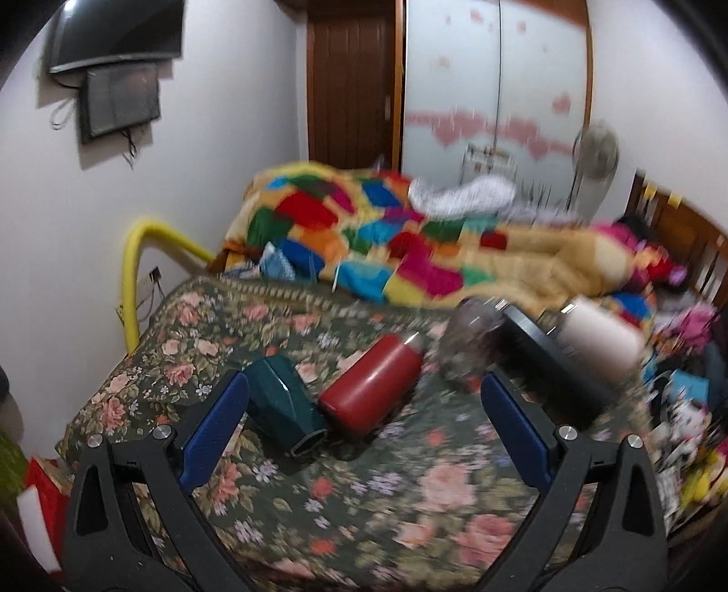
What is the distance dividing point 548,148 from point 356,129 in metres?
1.790

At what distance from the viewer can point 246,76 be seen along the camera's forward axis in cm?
141.6

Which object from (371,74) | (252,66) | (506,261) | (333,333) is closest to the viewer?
(333,333)

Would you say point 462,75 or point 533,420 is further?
point 462,75

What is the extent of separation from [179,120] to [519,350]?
164.0 centimetres

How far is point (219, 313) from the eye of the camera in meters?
0.542

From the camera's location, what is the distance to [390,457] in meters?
0.247

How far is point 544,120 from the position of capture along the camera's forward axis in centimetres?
151.4

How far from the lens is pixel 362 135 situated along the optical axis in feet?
8.060

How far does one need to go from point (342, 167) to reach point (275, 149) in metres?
0.789

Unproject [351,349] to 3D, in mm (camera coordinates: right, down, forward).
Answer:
(-18, 74, 362)

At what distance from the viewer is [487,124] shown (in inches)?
66.00

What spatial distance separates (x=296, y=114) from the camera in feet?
7.728

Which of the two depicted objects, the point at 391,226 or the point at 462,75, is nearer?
the point at 391,226

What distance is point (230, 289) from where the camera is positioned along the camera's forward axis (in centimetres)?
62.5

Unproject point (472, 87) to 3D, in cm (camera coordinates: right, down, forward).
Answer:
(79.0, -151.5, 153.5)

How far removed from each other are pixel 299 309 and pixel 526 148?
212.8 centimetres

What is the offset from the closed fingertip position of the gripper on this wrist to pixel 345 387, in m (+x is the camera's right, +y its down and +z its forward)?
(-0.019, 0.055, 0.127)

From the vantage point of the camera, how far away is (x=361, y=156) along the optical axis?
8.490ft

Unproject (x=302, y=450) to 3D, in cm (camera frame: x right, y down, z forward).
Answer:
(-6.1, 15.3, 23.8)

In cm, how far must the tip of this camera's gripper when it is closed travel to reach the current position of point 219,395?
6.8

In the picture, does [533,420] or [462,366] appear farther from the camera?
[462,366]

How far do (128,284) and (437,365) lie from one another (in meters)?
1.195

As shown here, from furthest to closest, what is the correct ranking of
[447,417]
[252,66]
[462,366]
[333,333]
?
[252,66], [333,333], [462,366], [447,417]

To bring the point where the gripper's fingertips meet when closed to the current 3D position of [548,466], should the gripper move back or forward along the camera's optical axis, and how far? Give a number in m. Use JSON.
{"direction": "back", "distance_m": 0.073}

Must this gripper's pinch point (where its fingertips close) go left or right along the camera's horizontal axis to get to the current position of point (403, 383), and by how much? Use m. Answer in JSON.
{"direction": "right", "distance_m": 0.040}

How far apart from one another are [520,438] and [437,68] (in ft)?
7.437
